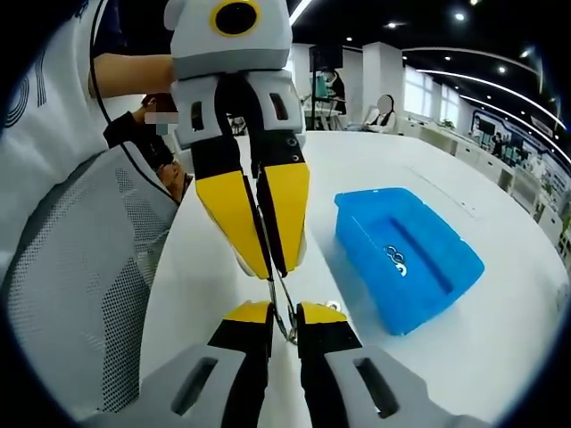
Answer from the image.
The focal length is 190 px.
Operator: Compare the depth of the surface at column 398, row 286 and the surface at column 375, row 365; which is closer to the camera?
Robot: the surface at column 375, row 365
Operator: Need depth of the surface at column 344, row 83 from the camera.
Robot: approximately 3602 millimeters
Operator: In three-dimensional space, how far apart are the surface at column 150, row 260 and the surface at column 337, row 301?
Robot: approximately 261 millimeters
